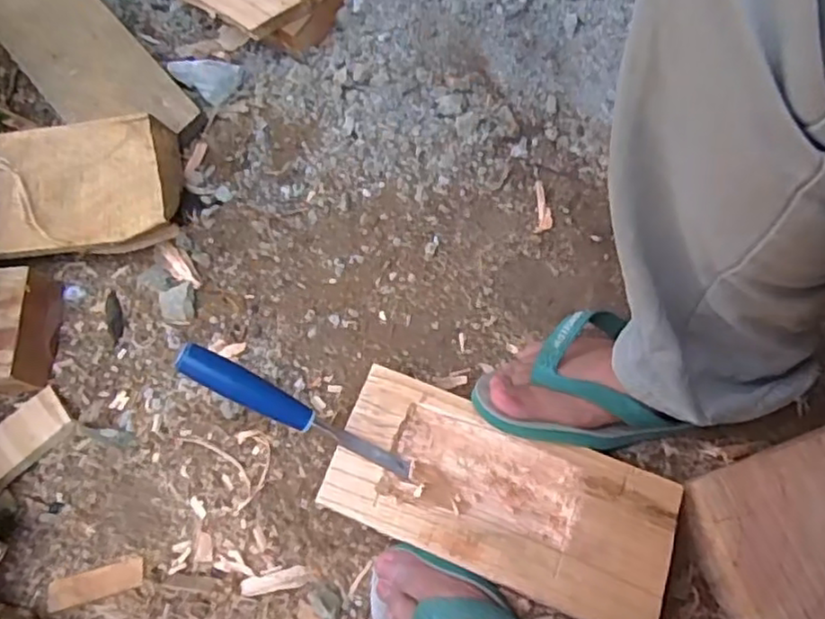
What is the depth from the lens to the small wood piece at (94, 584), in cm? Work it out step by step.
Edge pixels: (46, 601), (144, 569)
Physical size parallel to the image plane ~ 8.8 cm
Size in the image = sqrt((144 - 46)**2 + (601 - 569)**2) = 103 px
Focal length ~ 670 px
Distance from the camera = focal length * physical size / size in the image = 670 * 8.8 / 103 = 57.2 cm
